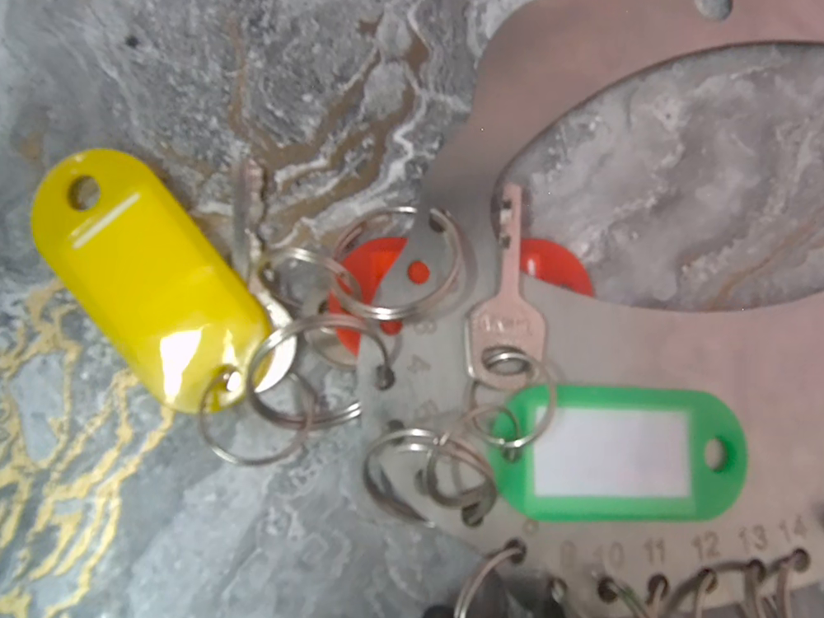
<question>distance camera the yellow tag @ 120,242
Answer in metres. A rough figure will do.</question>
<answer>0.09 m</answer>
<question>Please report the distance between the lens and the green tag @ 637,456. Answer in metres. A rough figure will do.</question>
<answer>0.10 m</answer>
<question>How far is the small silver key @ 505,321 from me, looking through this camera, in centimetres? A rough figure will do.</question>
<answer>10 cm</answer>
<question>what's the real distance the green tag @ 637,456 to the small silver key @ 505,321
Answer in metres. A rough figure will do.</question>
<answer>0.03 m</answer>
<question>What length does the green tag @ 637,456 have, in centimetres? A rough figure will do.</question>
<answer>5 cm</answer>
